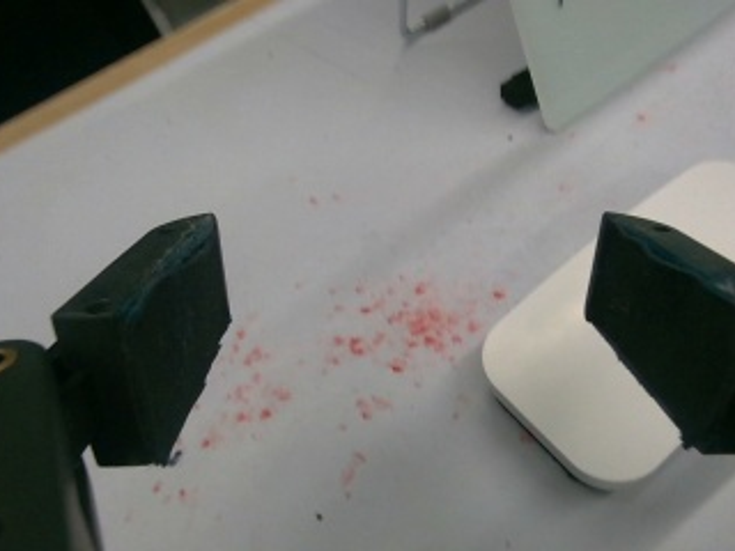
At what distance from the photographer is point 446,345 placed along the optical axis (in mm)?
190

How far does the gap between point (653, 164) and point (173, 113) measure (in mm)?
294

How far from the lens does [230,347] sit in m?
0.213

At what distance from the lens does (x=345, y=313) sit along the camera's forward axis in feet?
0.686

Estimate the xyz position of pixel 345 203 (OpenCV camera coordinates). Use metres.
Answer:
(-0.011, -0.036, 0.249)

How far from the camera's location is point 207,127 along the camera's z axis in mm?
321

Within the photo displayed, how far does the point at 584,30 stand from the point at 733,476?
19.7 centimetres

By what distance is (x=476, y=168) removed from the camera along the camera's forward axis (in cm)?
24.4

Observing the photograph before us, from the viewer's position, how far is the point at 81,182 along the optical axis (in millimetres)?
314

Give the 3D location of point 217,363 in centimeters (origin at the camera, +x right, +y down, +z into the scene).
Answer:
(-6.3, 3.7, 20.9)

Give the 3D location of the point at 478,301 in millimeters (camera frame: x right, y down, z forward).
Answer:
(45, 11, 198)

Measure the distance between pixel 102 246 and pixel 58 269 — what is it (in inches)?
0.99

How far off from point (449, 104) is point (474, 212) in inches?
3.39

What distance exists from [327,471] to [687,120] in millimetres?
226

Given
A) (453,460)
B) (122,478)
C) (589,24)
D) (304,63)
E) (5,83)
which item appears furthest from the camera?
(5,83)

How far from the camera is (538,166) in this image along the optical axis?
0.771ft

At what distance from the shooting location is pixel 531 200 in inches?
8.80

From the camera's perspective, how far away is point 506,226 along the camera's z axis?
0.715 feet

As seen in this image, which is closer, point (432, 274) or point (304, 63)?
point (432, 274)

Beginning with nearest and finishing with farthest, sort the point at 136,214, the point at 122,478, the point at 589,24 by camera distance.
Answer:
the point at 122,478
the point at 589,24
the point at 136,214

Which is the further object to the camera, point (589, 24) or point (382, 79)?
point (382, 79)

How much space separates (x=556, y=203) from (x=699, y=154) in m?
0.068

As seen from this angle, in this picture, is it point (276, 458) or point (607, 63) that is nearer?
point (276, 458)
